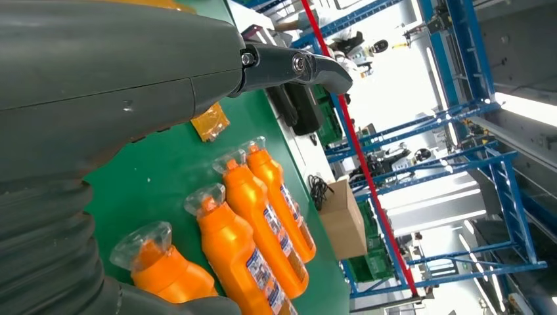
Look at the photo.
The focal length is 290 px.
Input: How far back from the lens is point (x=106, y=250)? (in centimetres)
Output: about 30.4 cm
Input: camera to point (x=148, y=260) distance pls
(in centimetres)
Output: about 28.5 cm
Input: Let me check the distance from point (x=148, y=260) to point (x=106, y=250). (in centimetres)
Output: about 5.8 cm
